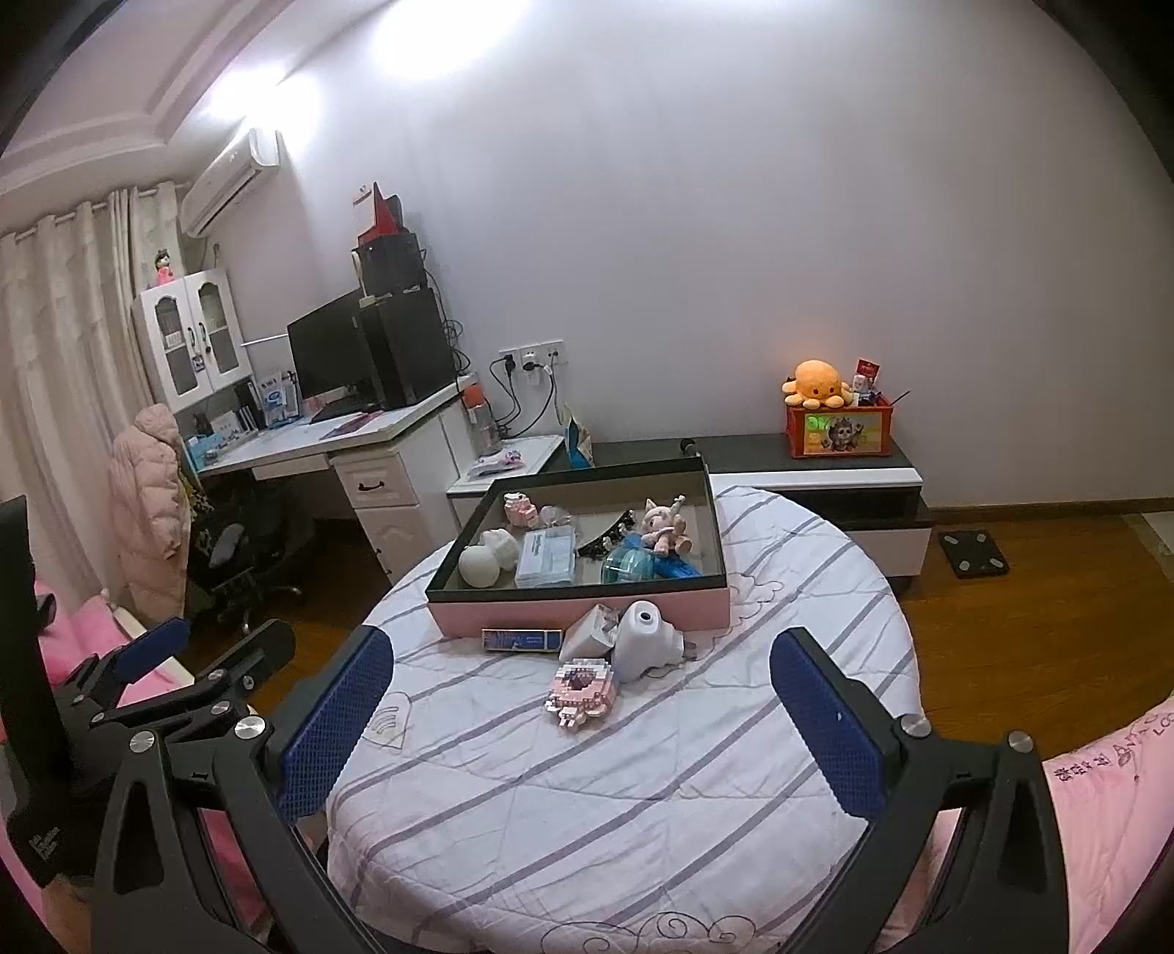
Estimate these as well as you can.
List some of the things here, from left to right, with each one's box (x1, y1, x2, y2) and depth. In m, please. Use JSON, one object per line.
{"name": "black computer monitor", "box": [288, 289, 369, 398], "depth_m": 1.558}
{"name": "black computer tower", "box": [355, 286, 456, 409], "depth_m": 1.356}
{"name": "pink box", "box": [426, 457, 730, 638], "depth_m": 0.587}
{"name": "small blue box", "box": [482, 629, 564, 653], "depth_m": 0.399}
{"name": "clear plastic box", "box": [515, 525, 576, 589], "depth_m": 0.461}
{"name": "pink plush toy", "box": [641, 496, 692, 556], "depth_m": 0.447}
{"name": "orange octopus plush", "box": [782, 360, 850, 410], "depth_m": 1.120}
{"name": "red storage box", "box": [786, 396, 893, 457], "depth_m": 1.145}

